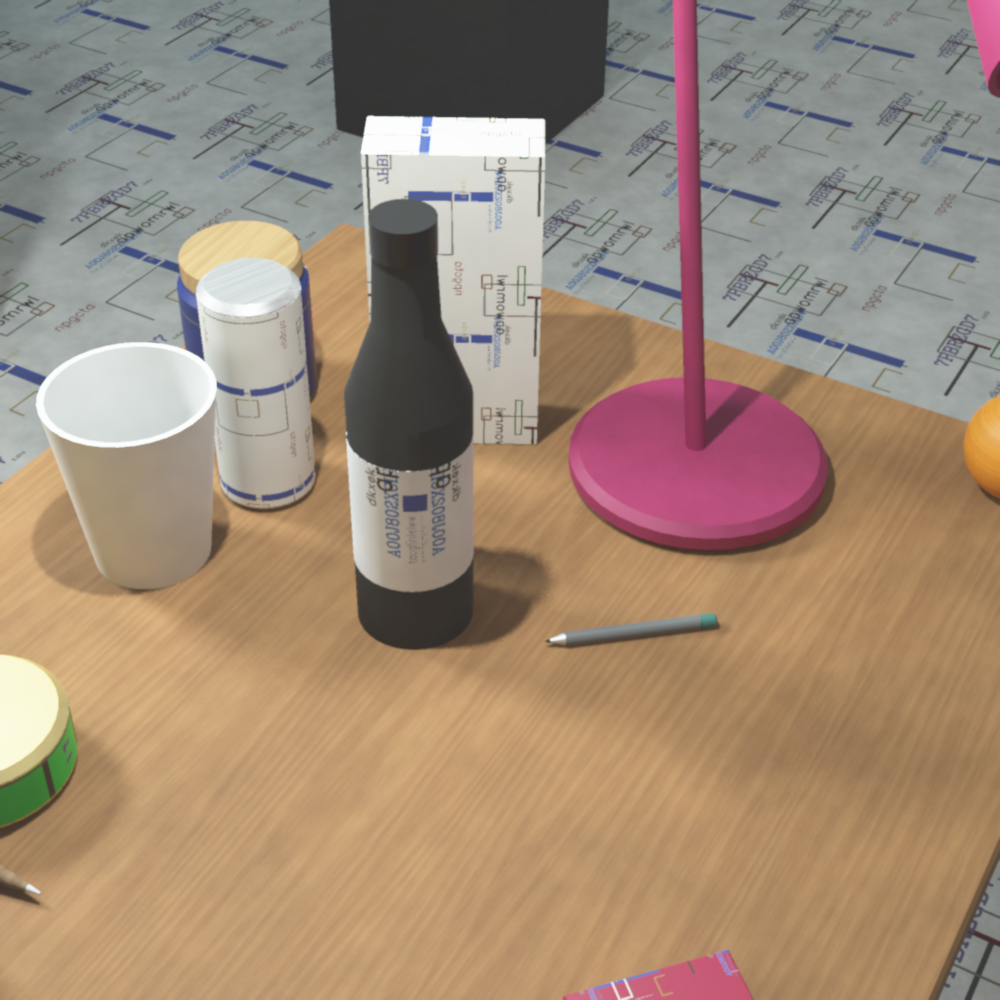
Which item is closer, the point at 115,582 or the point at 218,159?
the point at 115,582

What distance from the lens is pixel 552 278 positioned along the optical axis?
2429mm

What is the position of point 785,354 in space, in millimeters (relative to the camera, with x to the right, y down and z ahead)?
(397, -202, 2282)

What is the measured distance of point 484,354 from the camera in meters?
0.916

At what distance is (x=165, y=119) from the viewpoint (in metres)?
2.808

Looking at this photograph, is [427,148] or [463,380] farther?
[427,148]

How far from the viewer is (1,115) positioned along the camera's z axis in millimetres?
2814

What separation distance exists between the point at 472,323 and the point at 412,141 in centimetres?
10.8

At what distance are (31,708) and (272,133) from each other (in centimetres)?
215.6

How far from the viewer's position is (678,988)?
644 millimetres

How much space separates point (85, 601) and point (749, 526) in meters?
0.351

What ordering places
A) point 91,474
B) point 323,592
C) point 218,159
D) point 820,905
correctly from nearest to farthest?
point 820,905 < point 91,474 < point 323,592 < point 218,159

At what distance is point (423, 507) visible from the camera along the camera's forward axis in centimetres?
76.7

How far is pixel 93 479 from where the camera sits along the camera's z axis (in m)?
0.801

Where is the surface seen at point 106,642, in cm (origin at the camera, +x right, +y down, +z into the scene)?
(-19.9, 7.2, 82.8)

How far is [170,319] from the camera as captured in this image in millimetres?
2335

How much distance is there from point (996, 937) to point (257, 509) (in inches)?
37.97

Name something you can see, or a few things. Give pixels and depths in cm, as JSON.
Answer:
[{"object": "can", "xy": [258, 381], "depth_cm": 84.9}, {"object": "pen", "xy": [635, 630], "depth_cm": 83.0}]
